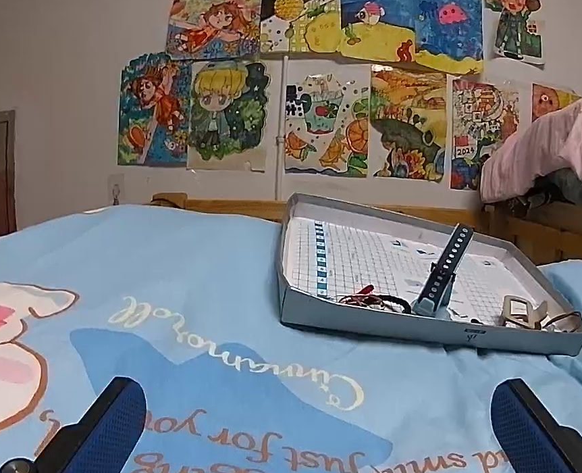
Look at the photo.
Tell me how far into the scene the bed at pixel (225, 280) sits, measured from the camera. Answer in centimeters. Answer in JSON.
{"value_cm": 38.4}
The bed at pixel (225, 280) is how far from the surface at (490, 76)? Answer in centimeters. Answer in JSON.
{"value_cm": 126.3}
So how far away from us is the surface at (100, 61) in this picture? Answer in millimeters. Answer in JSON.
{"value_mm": 1240}
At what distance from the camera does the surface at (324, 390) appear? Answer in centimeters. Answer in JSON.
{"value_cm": 28.5}
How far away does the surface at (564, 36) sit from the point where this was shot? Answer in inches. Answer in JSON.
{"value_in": 46.6}
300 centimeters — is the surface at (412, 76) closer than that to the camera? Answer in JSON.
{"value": true}
